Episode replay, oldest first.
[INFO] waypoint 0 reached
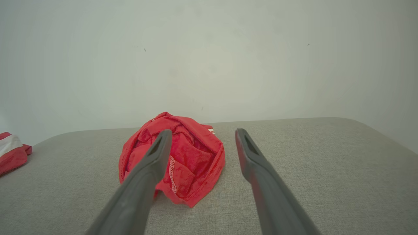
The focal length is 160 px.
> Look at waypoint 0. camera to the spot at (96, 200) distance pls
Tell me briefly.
261 mm or so.
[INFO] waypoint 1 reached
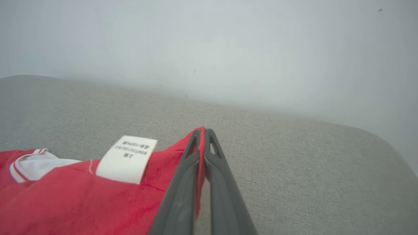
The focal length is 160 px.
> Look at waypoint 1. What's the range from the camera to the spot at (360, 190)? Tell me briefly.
Close to 231 mm.
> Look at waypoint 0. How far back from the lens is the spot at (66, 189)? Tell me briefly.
About 289 mm from the camera.
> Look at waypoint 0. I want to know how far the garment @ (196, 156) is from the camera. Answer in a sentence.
Its depth is about 261 mm.
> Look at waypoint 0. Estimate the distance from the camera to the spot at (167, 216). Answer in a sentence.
It's 227 mm away.
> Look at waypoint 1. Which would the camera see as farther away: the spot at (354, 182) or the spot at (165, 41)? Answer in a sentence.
The spot at (165, 41) is deeper.
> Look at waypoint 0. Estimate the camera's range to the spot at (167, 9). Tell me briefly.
542 mm.
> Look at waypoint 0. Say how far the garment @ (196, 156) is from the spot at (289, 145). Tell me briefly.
Around 208 mm.
